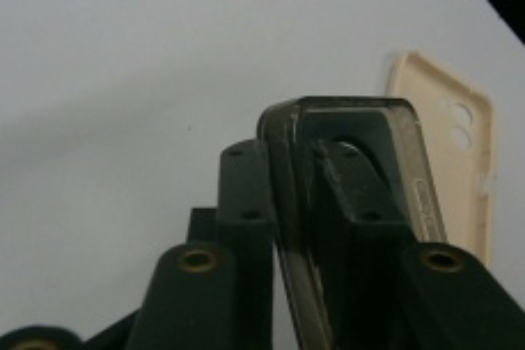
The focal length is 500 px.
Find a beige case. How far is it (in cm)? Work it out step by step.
Pixel: (455, 110)
Opposite edges: (421, 55), (492, 226)
Size in the image = √((492 − 421)² + (226 − 55)²) = 185 px
Actual size ≈ 11.9 cm
Distance from the camera = focal length × actual size ÷ size in the image = 500 × 11.9 ÷ 185 = 32.2 cm
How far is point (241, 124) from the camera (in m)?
0.26
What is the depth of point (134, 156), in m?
0.23
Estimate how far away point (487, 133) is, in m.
0.33
